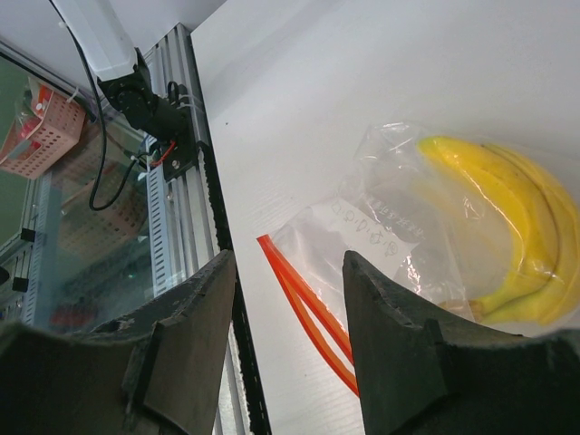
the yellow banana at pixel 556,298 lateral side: Right.
